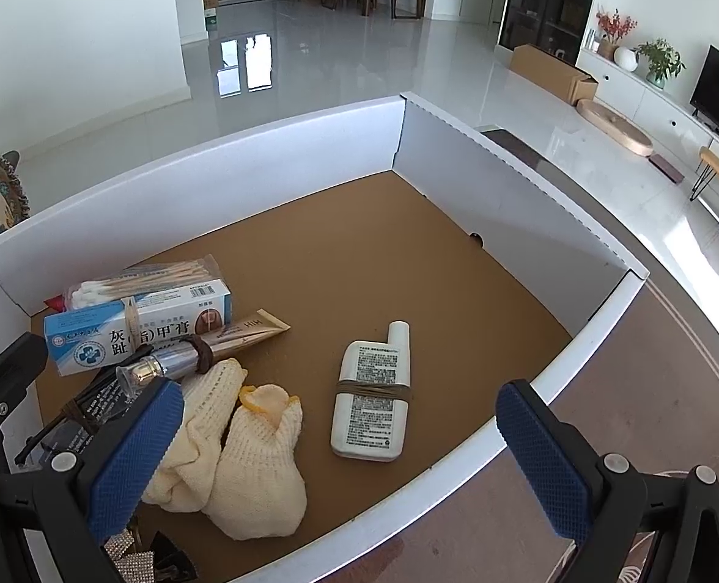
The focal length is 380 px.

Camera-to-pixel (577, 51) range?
Approx. 2091 millimeters.
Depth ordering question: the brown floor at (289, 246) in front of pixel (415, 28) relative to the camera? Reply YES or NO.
YES.
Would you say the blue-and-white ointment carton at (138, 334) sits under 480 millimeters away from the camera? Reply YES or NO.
YES.
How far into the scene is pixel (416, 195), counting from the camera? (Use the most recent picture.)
Approx. 412 millimeters.
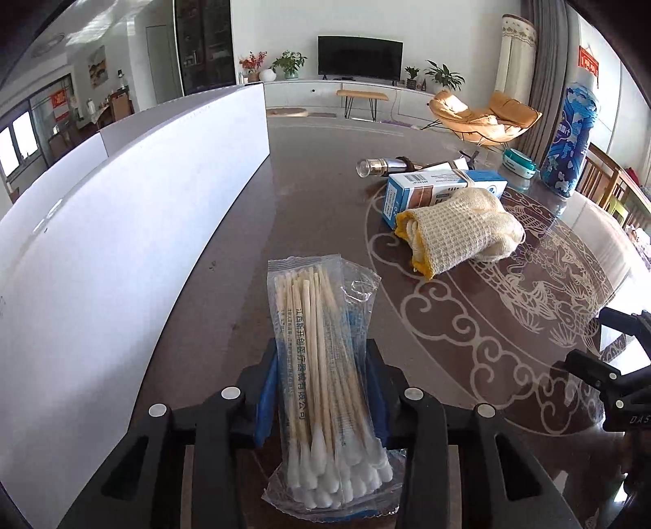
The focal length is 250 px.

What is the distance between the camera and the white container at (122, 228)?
Approx. 93 millimeters.
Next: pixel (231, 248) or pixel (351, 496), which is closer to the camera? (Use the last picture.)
Pixel (351, 496).
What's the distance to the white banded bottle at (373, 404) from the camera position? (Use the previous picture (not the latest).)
Approx. 246 millimeters.
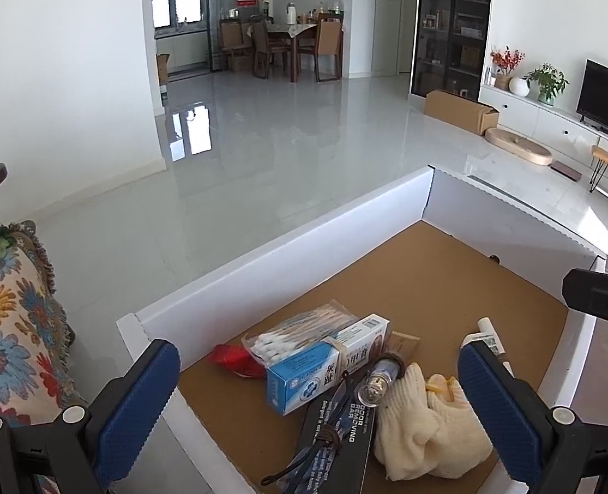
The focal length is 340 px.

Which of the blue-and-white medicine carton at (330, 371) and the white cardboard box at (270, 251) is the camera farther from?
The white cardboard box.
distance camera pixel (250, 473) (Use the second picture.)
Approx. 90 millimeters.
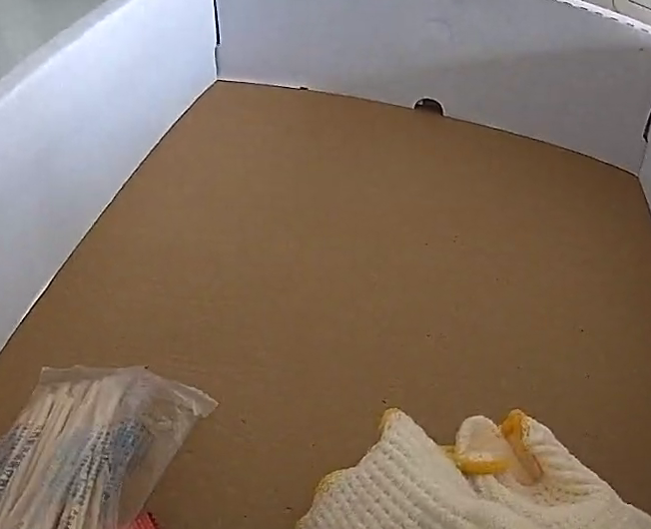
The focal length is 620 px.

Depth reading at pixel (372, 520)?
Approx. 152 millimeters.
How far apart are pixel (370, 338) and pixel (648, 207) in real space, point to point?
Approx. 221 millimeters.
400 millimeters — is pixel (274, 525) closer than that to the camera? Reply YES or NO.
YES.
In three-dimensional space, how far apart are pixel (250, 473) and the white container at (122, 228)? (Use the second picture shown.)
Approx. 133 millimeters.
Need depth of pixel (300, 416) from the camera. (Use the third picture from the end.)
Approx. 94 millimeters.
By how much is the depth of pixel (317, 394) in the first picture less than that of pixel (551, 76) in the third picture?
1722 millimeters.
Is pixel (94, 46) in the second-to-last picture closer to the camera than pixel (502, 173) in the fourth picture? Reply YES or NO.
NO.
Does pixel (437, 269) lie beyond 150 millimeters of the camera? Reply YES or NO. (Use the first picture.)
YES.
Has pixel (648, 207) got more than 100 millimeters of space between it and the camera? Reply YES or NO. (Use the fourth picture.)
YES.
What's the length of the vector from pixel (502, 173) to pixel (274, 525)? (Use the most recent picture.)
Approx. 246 millimeters.
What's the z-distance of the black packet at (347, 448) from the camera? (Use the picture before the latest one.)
Approx. 233 millimeters.
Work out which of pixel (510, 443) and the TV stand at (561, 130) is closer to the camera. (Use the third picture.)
Pixel (510, 443).
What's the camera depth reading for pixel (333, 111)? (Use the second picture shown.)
Approx. 2226 millimeters.
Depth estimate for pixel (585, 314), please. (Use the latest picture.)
Approx. 272 millimeters.
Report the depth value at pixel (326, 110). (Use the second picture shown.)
Approx. 2229 millimeters.
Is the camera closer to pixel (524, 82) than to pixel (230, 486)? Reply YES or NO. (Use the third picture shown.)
NO.
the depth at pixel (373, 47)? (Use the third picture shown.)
Approx. 4030 millimeters.
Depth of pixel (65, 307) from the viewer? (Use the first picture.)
Approx. 227 millimeters.
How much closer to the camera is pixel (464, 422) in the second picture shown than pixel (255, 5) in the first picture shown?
3360 millimeters.
